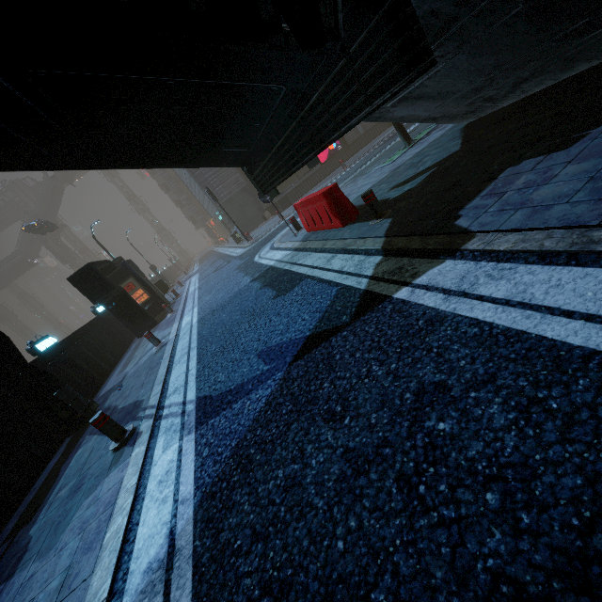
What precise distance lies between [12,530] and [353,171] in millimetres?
15982

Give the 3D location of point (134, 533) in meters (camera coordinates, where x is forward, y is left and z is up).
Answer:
(2.90, 1.61, -2.24)

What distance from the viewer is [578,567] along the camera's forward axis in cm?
110

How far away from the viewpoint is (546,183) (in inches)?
124

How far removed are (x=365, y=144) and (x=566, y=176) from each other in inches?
860

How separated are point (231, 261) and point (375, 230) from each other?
1209 cm

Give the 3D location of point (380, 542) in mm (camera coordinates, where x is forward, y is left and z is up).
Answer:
(1550, -409, -1242)

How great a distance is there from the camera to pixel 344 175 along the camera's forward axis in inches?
625

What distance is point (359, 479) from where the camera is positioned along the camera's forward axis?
74.5 inches

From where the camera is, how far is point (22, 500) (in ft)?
18.7

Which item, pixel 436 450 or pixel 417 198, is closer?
pixel 436 450

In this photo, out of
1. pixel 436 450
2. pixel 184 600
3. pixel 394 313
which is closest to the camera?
pixel 436 450

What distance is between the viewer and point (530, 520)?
4.17 ft

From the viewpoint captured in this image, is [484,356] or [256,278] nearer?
[484,356]

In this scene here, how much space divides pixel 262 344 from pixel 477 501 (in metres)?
3.45

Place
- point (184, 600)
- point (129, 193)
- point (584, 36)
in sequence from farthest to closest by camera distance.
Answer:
point (129, 193) → point (584, 36) → point (184, 600)

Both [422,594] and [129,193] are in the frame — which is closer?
[422,594]

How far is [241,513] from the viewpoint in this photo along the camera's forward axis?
2258 mm

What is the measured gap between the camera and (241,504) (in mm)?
2324

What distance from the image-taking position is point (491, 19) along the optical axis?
3754mm

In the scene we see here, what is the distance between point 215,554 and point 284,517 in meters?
0.60

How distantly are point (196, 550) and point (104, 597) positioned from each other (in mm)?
950

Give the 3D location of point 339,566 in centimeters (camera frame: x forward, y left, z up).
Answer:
(158, -20, -139)
